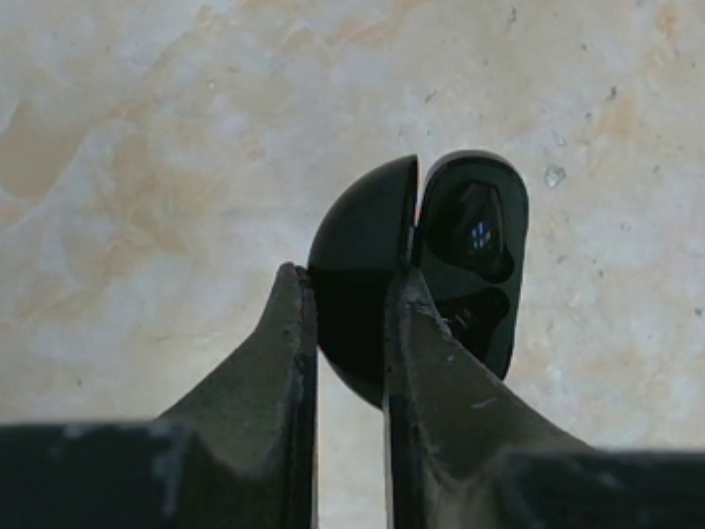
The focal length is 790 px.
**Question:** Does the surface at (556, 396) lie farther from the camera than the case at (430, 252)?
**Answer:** yes

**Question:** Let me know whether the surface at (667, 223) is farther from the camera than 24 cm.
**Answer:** yes

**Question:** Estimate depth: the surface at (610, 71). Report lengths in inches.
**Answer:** about 12.7 in

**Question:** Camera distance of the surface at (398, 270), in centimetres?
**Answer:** about 13.7 cm

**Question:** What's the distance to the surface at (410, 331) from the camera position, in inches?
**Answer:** about 4.5 in

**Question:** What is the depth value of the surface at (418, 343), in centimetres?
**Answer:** about 10.9 cm

